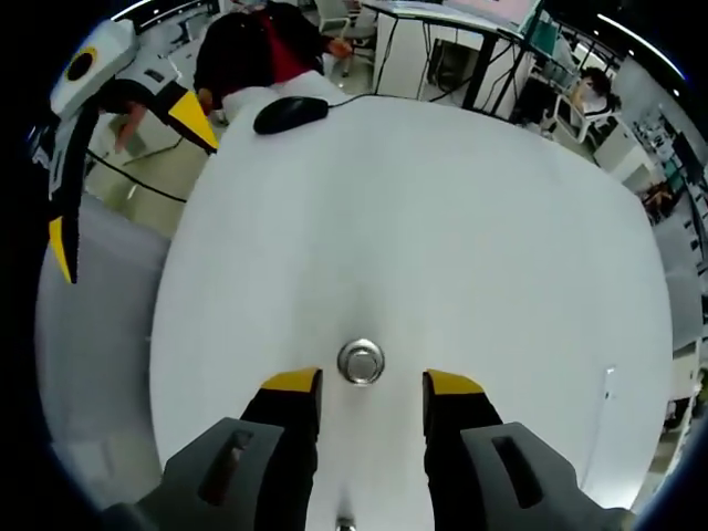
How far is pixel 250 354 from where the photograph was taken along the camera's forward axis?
0.175 m

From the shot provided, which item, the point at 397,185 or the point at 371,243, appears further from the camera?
the point at 397,185

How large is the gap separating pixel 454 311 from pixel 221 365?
0.212 metres

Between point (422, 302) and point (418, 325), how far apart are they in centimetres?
2.0

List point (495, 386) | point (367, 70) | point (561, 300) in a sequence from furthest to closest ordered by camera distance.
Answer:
1. point (367, 70)
2. point (561, 300)
3. point (495, 386)

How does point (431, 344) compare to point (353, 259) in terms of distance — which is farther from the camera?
point (353, 259)

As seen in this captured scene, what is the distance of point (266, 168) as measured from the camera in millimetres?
245

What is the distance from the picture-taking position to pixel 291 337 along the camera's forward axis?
0.182m

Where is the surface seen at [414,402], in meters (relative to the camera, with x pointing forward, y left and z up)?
(0.166, -0.042, -0.106)

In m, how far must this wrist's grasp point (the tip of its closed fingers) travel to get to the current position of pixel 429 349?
0.077

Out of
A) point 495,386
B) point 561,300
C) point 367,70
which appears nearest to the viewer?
point 495,386

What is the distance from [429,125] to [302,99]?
184mm

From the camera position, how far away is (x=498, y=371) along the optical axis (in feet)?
0.570

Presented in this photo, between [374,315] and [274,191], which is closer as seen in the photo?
[374,315]

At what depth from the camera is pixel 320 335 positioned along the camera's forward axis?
0.183m

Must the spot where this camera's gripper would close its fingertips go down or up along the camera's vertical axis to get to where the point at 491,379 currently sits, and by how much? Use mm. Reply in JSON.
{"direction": "down", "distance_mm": 36}

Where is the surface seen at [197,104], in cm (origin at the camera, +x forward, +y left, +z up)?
(9.3, 10.5, 10.7)

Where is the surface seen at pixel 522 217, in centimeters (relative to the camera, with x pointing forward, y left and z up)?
(23.3, -19.7, 6.6)

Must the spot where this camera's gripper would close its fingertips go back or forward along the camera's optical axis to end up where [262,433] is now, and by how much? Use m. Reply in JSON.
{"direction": "back", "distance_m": 0.070}

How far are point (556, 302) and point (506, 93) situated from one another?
1.888 meters

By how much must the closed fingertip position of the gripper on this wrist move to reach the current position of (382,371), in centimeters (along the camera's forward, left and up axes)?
(4.4, -1.2, -1.6)

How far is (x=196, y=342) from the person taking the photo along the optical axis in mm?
174

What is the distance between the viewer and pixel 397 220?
0.728 feet

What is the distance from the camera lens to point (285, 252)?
0.680 feet

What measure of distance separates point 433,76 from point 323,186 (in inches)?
83.68

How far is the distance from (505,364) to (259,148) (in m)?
0.373

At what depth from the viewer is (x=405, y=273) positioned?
0.204 meters
